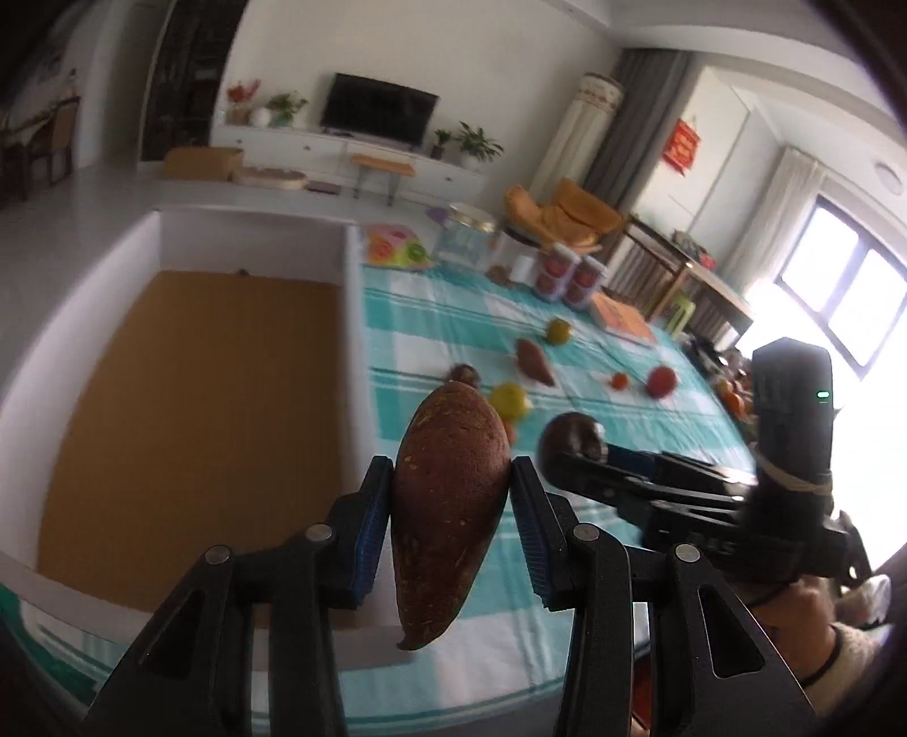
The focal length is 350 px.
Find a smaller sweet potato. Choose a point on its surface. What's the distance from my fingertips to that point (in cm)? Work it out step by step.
Where the fingertips would meet: pixel (448, 466), depth ≈ 13.1 cm
Smaller sweet potato: pixel (533, 364), depth ≈ 48.0 cm
Ahead = object depth − fingertip depth = 48.0 − 13.1 = 34.9 cm
Right of the fingertips ≈ 11.9 cm
Down from the fingertips ≈ -5.0 cm
Total distance = √(ahead² + right² + down²) = √(34.9² + 11.9² + (-5.0)²) = 37.2 cm
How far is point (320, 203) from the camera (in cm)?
200.4
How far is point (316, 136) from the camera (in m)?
2.065
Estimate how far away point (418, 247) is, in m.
0.591
